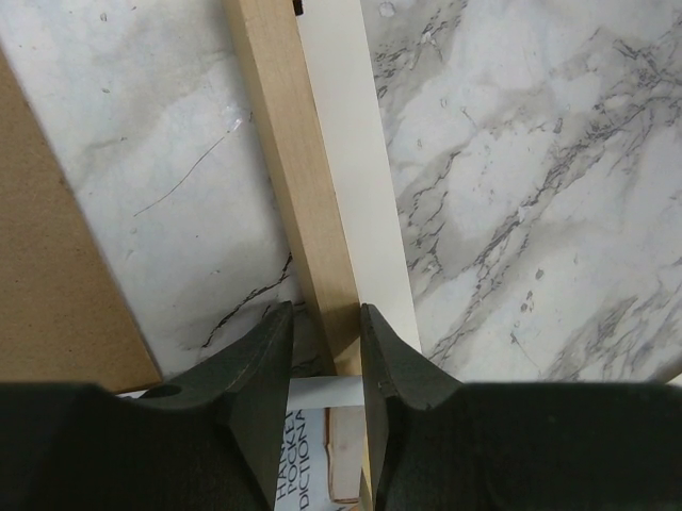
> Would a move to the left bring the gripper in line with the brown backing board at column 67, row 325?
Yes.
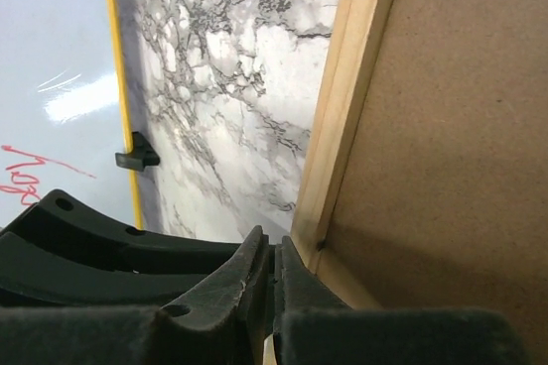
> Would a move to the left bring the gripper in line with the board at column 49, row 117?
Yes.
